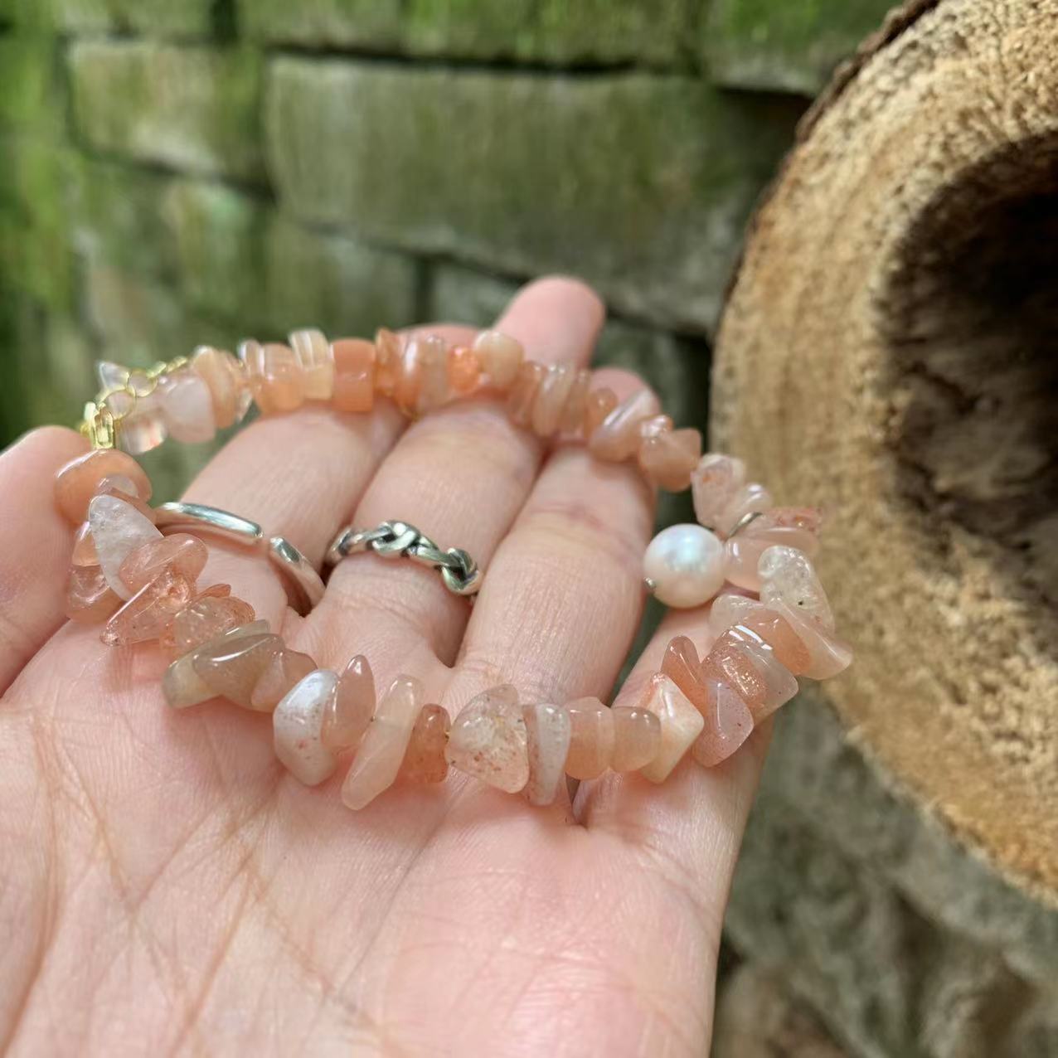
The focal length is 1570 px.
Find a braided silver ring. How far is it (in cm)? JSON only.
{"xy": [412, 549], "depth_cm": 17.5}
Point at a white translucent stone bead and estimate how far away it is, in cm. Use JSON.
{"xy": [305, 728], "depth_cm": 15.1}
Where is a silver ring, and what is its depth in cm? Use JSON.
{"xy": [249, 539], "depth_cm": 17.2}
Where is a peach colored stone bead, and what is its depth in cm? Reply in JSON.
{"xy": [383, 744], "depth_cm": 15.1}
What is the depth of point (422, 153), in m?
0.23
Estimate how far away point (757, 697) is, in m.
0.16
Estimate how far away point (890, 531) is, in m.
0.17
